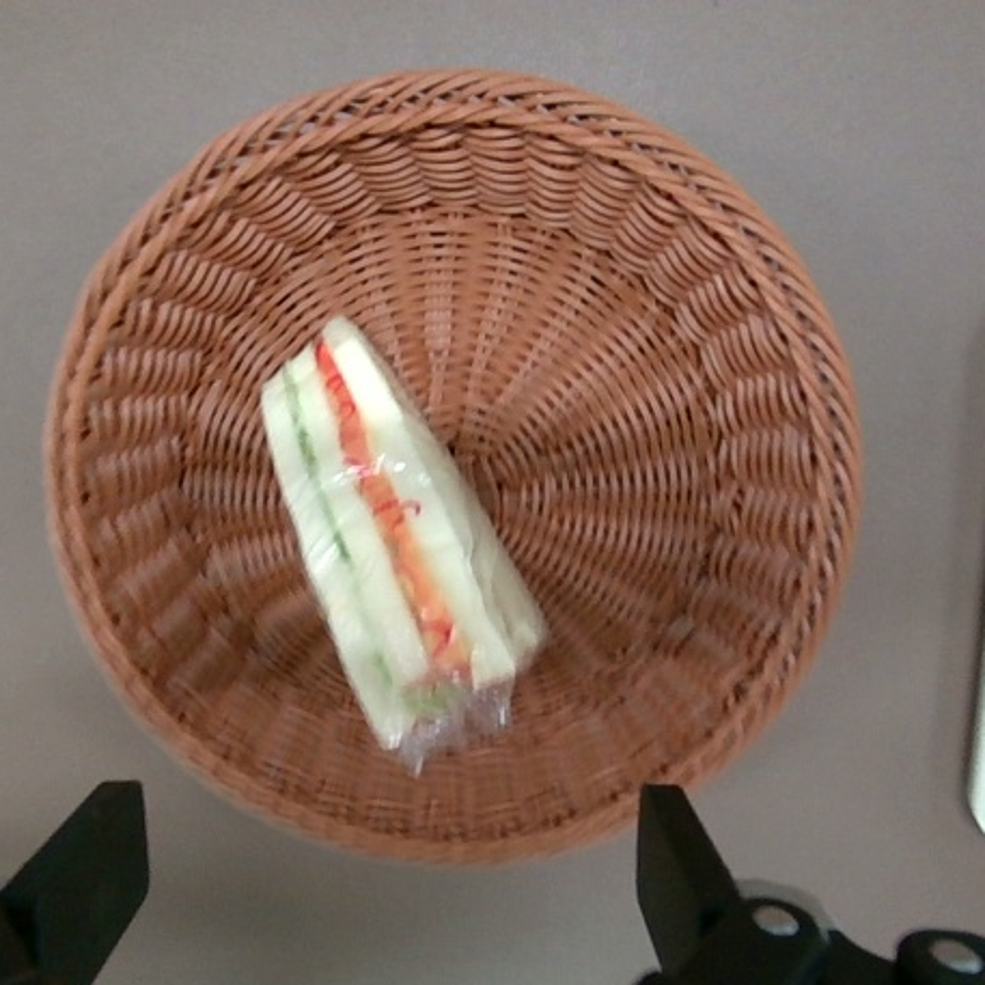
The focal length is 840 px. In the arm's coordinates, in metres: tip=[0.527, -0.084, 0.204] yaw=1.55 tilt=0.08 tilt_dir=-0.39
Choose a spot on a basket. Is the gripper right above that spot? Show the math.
Basket: at (600, 324)
Spot straight below the gripper: (425, 641)
Offset right in the picture ≈ 0.063 m
Offset up in the picture ≈ 0.088 m
Picture right, in the arm's axes = (cos(yaw), sin(yaw)) = (cos(1.55), sin(1.55)) = (0.021, 1.000)
Picture up, in the arm's axes = (-sin(yaw), cos(yaw)) = (-1.000, 0.021)
Move = offset right × picture right + offset up × picture up = 0.063 × (0.021, 1.000) + 0.088 × (-1.000, 0.021) = (-0.087, 0.065) m
New position = tip + move = (0.527, -0.084) + (-0.087, 0.065) = (0.440, -0.019) m
Length of the move = √((-0.087)² + 0.065²) = 0.109 m
Lined up (within 0.02 m)? 0.109 ≥ 0.02, so no
